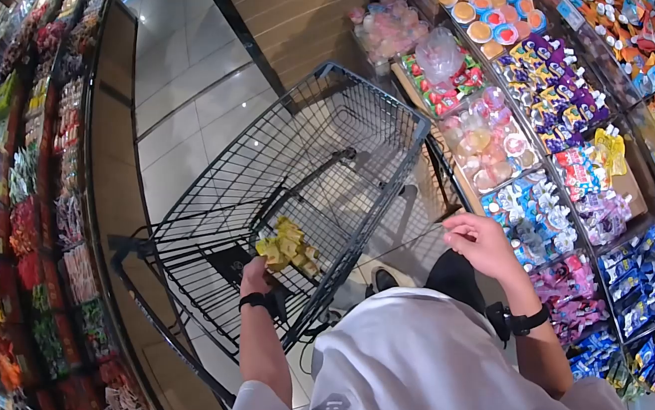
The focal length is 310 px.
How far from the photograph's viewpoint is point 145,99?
6.095 ft

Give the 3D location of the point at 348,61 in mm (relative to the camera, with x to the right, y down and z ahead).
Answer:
(78, -709, 1399)

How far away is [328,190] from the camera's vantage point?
117.8 centimetres

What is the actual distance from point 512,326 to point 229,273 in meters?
0.751

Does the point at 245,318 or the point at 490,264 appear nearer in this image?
the point at 490,264

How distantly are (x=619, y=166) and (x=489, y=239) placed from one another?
20.85 inches

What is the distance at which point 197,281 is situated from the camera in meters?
0.766

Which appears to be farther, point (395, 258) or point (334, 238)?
point (395, 258)

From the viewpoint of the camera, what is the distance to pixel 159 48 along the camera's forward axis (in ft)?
6.257

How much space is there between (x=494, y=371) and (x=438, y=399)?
7.9cm

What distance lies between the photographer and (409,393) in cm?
26.2

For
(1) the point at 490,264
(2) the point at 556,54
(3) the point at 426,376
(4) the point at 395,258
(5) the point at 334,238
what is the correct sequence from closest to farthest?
(3) the point at 426,376 < (1) the point at 490,264 < (2) the point at 556,54 < (5) the point at 334,238 < (4) the point at 395,258

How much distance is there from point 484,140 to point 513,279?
1.831ft

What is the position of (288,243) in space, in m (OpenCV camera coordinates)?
(-0.147, 0.141, 1.115)

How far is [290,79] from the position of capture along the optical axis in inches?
53.42

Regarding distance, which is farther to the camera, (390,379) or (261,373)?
(261,373)

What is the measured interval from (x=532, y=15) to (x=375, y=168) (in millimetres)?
998

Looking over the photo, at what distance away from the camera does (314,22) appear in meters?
1.071

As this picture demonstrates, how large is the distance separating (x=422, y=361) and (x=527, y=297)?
20.7cm

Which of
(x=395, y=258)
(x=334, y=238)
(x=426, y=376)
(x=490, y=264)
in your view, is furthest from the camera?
(x=395, y=258)

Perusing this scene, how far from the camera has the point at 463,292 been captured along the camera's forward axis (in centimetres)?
63.7

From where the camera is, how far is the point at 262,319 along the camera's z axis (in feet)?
1.852

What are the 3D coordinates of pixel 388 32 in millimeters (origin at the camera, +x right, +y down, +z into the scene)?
(202, -653, 1010)
